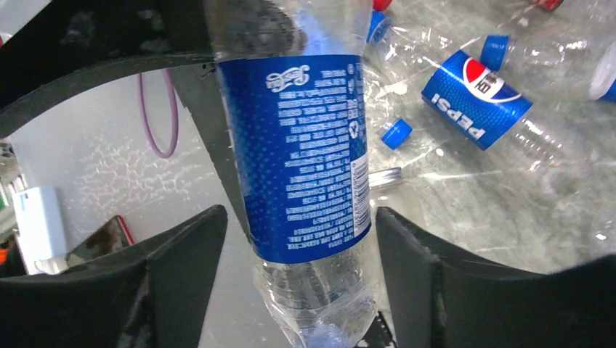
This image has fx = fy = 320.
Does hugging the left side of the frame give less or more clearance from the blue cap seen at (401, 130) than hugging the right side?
More
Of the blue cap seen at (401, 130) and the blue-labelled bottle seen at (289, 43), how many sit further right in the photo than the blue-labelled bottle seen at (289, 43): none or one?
One
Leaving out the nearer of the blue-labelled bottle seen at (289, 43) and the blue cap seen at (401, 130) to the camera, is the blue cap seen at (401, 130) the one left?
Yes
